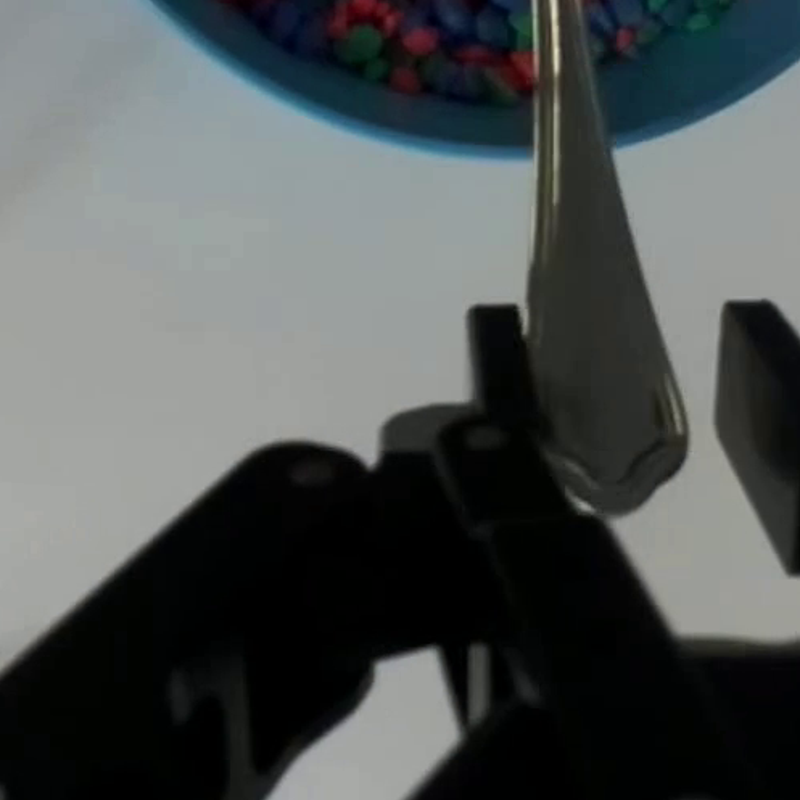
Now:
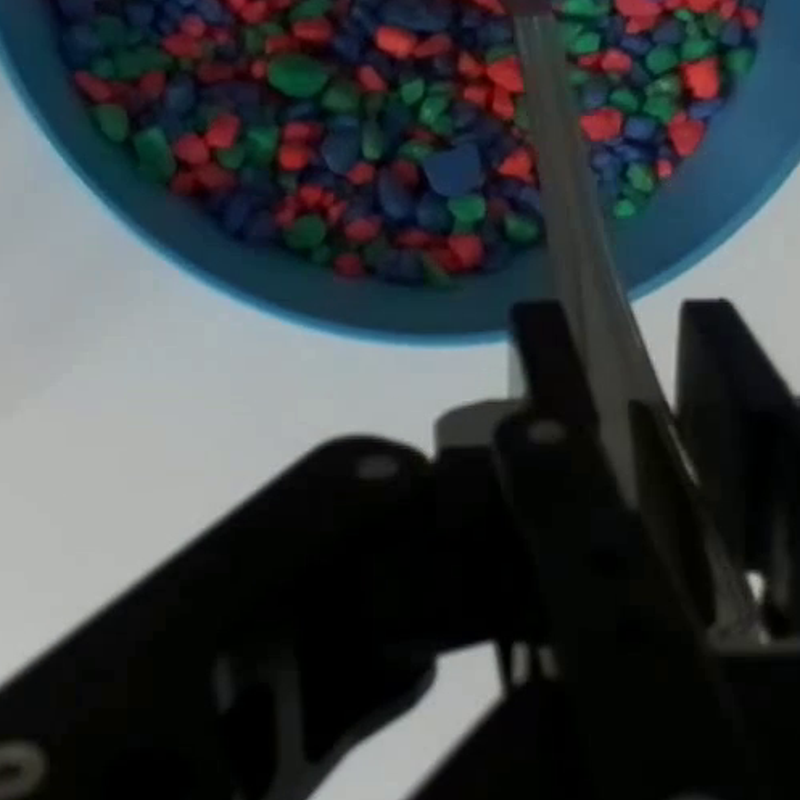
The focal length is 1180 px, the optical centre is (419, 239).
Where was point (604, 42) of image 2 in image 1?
out of view
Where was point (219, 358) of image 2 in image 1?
[246, 204]
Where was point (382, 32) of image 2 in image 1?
out of view
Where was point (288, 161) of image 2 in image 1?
out of view
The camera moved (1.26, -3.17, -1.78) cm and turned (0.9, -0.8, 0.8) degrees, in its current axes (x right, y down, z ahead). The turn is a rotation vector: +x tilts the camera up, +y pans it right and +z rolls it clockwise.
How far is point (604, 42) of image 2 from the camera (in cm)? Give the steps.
Same point in image 1: out of view, so can't triangulate
Depth ≈ 25.0 cm
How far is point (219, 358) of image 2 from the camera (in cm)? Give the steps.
Same point in image 1: (246, 204)
Lens distortion: small
With the camera's turn undone = (246, 204) rotated by (-0.9, 0.8, -0.8) degrees = (263, 225)
Parallax in y = 225 − 358 = -133 px
Pixels from centre = 225 − 239 = -14 px
Depth = (focal length × move down − pixels from centre × move ahead) / parallax = (1180 × (-3.17) − (-14) × (-1.78)) / (-133) = (-3740.6 − 24.92) / (-133) = -3765.52 / (-133) = 28.3 cm
